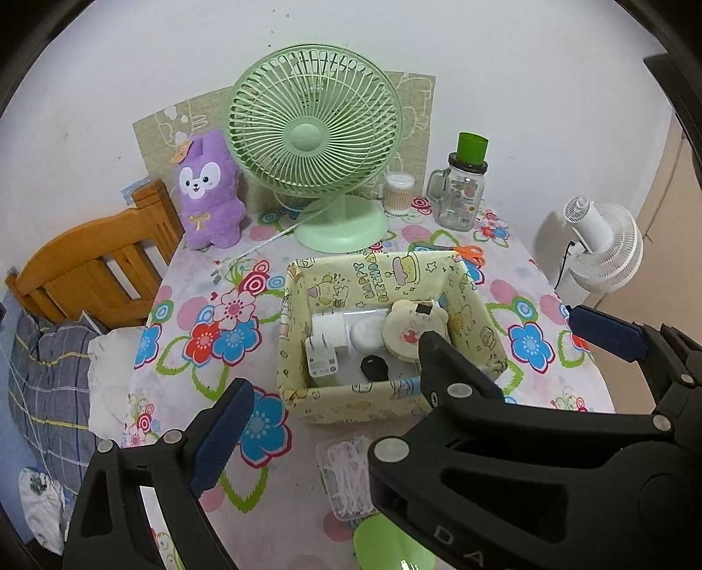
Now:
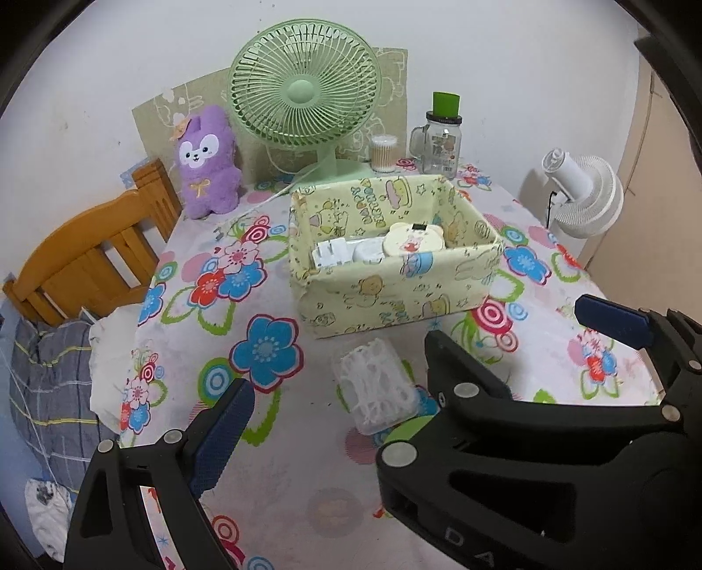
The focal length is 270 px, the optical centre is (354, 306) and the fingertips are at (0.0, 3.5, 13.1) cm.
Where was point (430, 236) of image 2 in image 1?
[433, 323]
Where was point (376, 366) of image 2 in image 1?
[358, 464]
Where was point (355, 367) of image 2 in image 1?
[338, 460]
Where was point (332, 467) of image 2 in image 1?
[310, 540]
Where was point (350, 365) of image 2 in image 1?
[334, 457]
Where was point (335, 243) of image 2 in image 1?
[331, 323]
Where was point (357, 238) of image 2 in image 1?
[357, 309]
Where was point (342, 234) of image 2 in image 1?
[341, 306]
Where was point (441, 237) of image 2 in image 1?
[444, 326]
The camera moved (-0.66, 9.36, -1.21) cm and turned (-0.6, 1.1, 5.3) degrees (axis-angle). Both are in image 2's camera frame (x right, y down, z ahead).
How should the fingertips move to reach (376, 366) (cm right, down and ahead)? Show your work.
Match in image 1: (358, 464)
Lens distortion: too large to triangulate
Depth ~ 24.1 cm
Right of the camera = (x - centre x) * depth / focal length = (376 - 354) * 24.1 / 270 = 2.0 cm
Down from the camera = (y - centre y) * depth / focal length = (366 - 306) * 24.1 / 270 = 5.4 cm
From the fingertips = (right, down, depth) - fingertips = (2.0, 5.4, 24.1) - (0.0, 3.5, 13.1) = (2.0, 1.9, 11.0) cm
If I closed now, would that point be between the fingertips? no
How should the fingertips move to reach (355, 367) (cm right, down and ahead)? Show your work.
Match in image 1: (338, 460)
Lens distortion: too large to triangulate
Depth ~ 24.8 cm
Right of the camera = (x - centre x) * depth / focal length = (355 - 354) * 24.8 / 270 = 0.1 cm
Down from the camera = (y - centre y) * depth / focal length = (367 - 306) * 24.8 / 270 = 5.6 cm
From the fingertips = (right, down, depth) - fingertips = (0.1, 5.6, 24.8) - (0.0, 3.5, 13.1) = (0.1, 2.1, 11.7) cm
If I closed now, would that point be between the fingertips? no
